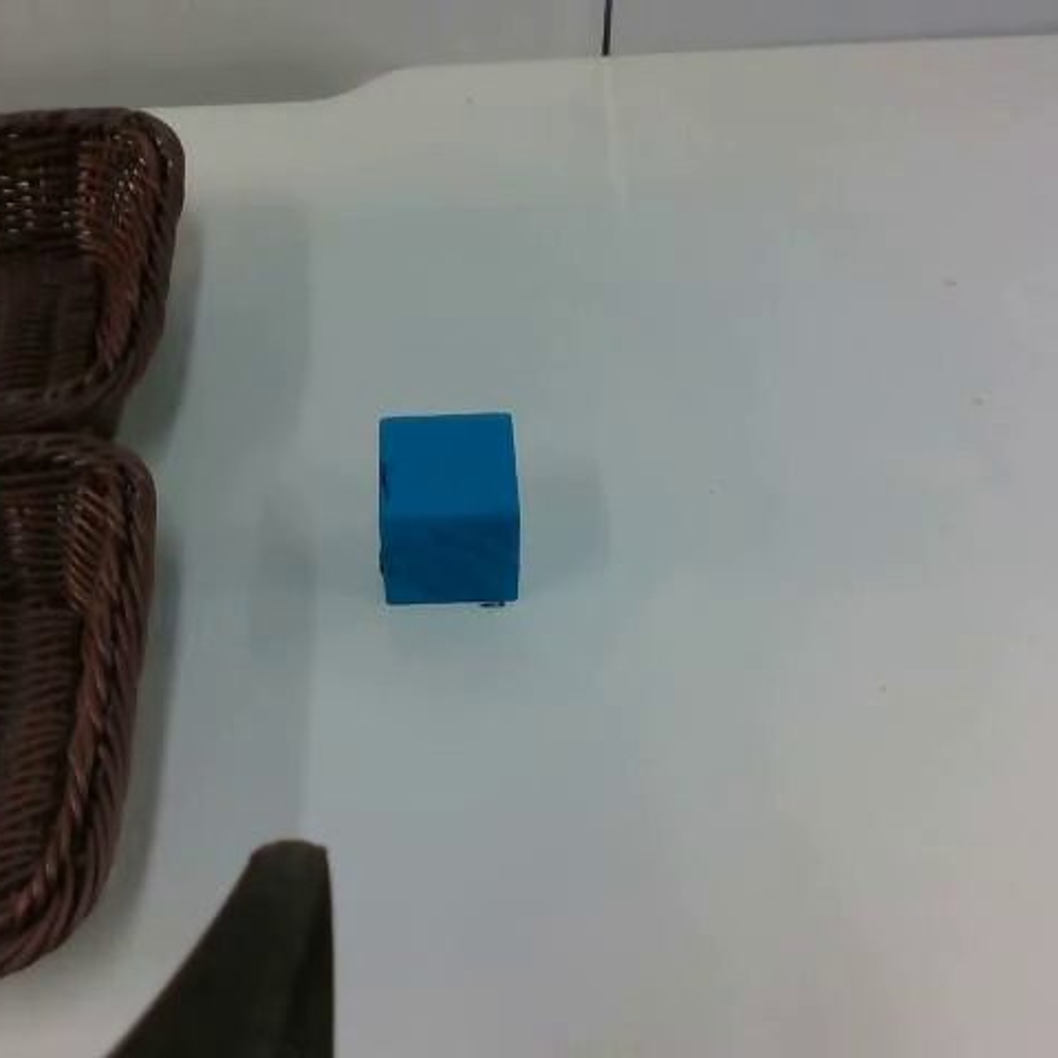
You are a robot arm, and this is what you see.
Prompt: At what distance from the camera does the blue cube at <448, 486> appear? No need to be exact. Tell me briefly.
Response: Around 459 mm.

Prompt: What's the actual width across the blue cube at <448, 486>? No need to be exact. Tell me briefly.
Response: Around 47 mm across.

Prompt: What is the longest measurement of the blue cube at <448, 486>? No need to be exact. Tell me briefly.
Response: I'd say 67 mm.

